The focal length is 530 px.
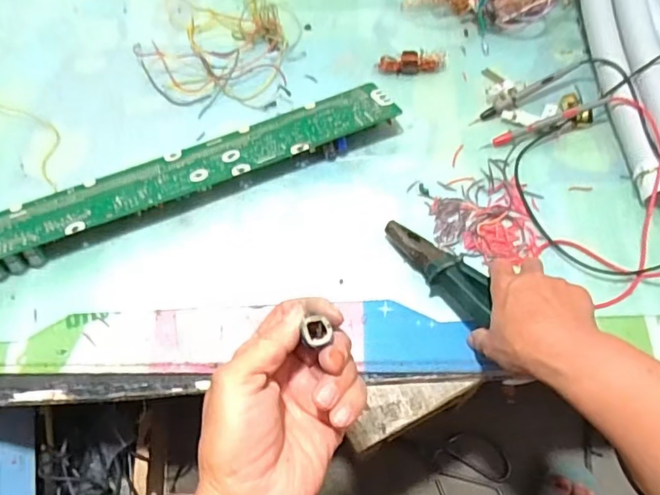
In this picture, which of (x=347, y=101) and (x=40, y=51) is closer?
(x=347, y=101)

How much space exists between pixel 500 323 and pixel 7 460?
1.883 ft

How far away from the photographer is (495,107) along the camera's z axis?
0.61 m

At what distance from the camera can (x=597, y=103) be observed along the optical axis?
1.954 feet

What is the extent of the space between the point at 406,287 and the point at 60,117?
459mm

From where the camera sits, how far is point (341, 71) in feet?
2.15

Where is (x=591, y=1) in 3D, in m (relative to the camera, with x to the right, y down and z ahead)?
(0.307, -0.289, 0.639)

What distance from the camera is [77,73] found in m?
0.67

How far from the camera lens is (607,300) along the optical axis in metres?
0.51

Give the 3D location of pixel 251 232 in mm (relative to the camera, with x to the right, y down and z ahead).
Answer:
(-83, -15, 560)

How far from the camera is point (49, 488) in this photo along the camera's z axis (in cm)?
65.2

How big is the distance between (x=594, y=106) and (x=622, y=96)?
2.9 cm

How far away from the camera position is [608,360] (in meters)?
0.35

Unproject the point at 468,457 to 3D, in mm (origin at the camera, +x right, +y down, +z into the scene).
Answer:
(184, 279, 716)

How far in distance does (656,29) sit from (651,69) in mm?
55

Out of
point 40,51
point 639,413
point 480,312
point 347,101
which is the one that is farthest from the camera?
point 40,51

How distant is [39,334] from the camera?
0.52 meters

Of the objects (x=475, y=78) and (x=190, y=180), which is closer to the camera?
(x=190, y=180)

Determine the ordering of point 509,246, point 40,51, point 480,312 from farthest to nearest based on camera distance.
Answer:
point 40,51 → point 509,246 → point 480,312

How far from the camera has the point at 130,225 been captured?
567mm

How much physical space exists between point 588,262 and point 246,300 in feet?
1.11

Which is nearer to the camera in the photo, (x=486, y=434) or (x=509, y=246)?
(x=509, y=246)

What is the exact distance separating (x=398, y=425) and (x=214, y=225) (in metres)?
0.27
